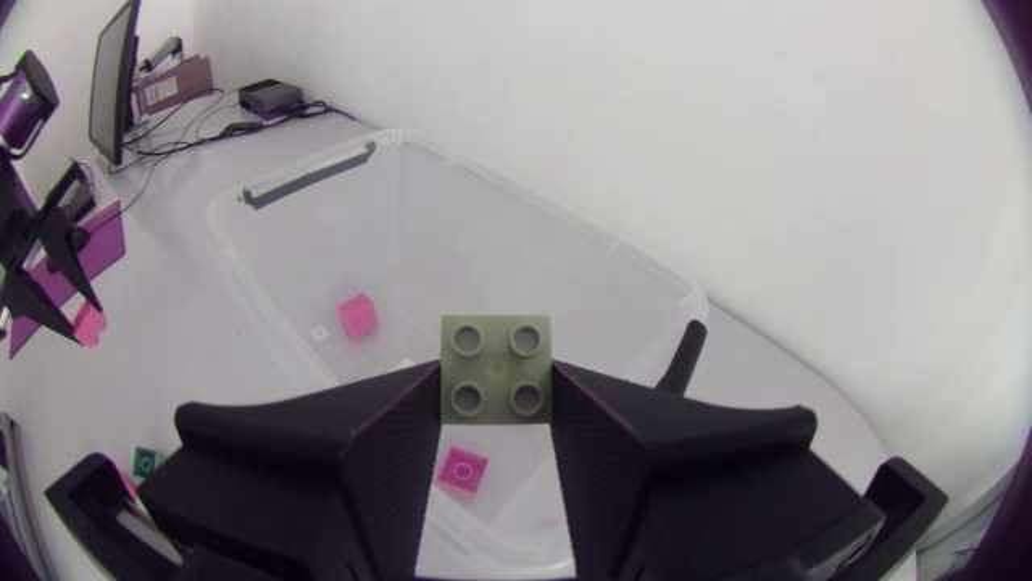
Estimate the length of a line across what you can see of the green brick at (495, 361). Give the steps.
Real size ≈ 2.9 cm
Endpoints: (495, 317), (495, 423)
Size in the image = 423 - 317 = 106 px
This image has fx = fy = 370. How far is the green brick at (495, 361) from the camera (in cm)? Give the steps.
Depth = focal length · real size / size in the image = 370 · 2.9 / 106 = 10.1 cm
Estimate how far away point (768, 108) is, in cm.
31.1
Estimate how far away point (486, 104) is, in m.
0.544
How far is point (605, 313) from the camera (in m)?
0.242
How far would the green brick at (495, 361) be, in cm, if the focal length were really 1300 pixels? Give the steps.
Depth = focal length · real size / size in the image = 1300 · 2.9 / 106 = 35.6 cm
